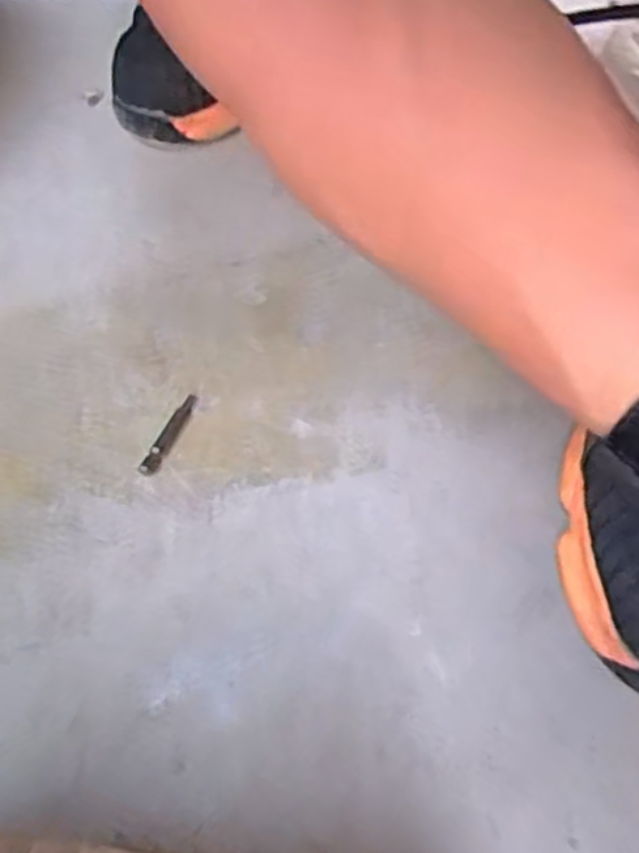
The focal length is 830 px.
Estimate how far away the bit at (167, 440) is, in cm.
39.7
